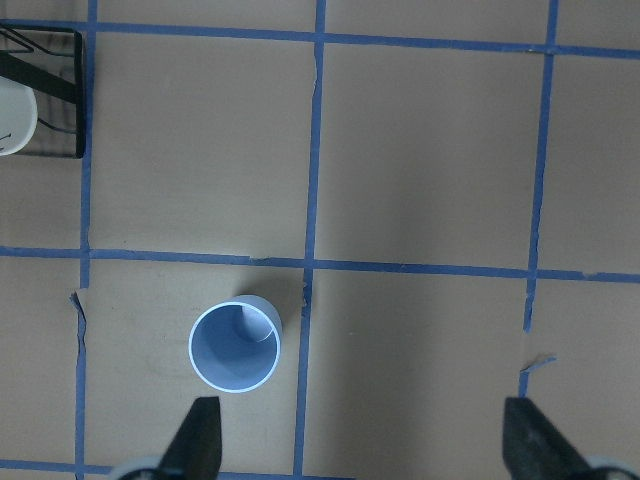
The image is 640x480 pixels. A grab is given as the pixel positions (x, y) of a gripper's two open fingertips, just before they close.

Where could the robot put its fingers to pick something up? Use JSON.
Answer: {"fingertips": [[198, 312], [280, 367]]}

